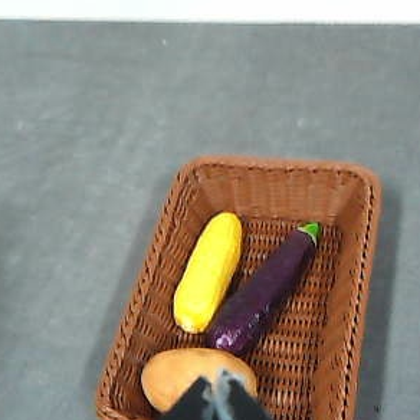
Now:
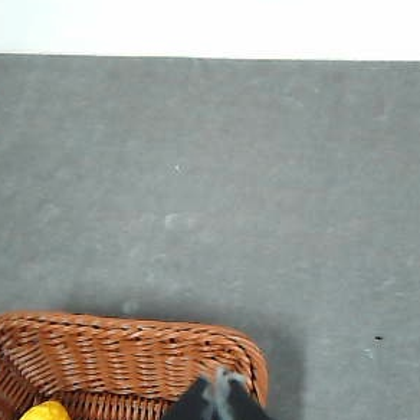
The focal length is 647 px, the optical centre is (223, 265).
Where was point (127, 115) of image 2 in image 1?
[267, 59]
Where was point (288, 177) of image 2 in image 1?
[388, 96]
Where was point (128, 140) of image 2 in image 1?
[269, 74]
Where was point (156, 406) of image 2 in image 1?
[298, 223]
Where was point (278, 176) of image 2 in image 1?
[381, 95]
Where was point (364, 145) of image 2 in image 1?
out of view
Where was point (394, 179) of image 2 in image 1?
out of view
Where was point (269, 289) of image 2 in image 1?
[375, 163]
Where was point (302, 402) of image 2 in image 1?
[400, 227]
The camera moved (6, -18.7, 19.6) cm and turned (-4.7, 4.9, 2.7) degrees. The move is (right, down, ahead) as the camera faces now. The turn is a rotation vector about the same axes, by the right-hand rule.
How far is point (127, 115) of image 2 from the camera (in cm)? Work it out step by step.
Match in image 1: (267, 59)
Lens distortion: small
Corrected for the turn = (267, 59) rotated by (4.7, -4.9, -2.7) degrees = (201, -1)
Disparity in y = -1 − 115 = -116 px
Pixels from centre = -1 − 265 = -266 px
Depth = (focal length × move down − pixels from centre × move ahead) / disparity = (647 × (-18.7) − (-266) × 19.6) / (-116) = (-12098.9 − (-5213.6)) / (-116) = -6885.3 / (-116) = 59.4 cm
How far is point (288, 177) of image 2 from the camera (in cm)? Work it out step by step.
Match in image 1: (388, 96)
Lens distortion: small
Corrected for the turn = (388, 96) rotated by (4.7, -4.9, -2.7) degrees = (324, 35)
Disparity in y = 35 − 177 = -142 px
Pixels from centre = 35 − 265 = -230 px
Depth = (focal length × move down − pixels from centre × move ahead) / disparity = (647 × (-18.7) − (-230) × 19.6) / (-142) = (-12098.9 − (-4508)) / (-142) = -7590.9 / (-142) = 53.5 cm
